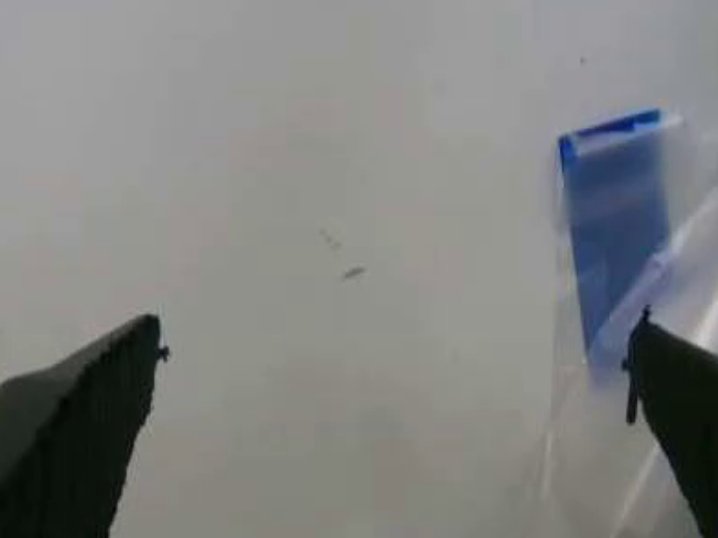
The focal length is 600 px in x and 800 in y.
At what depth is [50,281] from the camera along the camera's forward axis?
0.32m

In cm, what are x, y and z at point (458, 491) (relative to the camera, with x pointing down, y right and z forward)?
(10.3, 6.1, 36.2)

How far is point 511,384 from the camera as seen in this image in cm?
35.2

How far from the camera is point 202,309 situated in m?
0.33

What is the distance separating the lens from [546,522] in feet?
1.15

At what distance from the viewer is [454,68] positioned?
0.32 metres

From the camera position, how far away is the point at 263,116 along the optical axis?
12.31 inches

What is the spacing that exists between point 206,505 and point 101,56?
0.20m

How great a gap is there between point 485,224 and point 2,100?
0.26m

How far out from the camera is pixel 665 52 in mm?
321

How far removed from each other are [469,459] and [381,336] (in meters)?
0.08

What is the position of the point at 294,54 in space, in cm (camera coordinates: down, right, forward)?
(-8.1, -3.2, 30.8)

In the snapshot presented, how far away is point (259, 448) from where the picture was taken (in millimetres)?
348

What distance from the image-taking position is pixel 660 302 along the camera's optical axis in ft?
1.12

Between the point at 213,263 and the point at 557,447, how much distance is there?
0.717 feet

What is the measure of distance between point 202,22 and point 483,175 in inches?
6.15

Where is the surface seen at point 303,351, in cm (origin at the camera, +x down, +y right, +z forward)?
(3.6, -3.1, 33.8)

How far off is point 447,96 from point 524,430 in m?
0.16
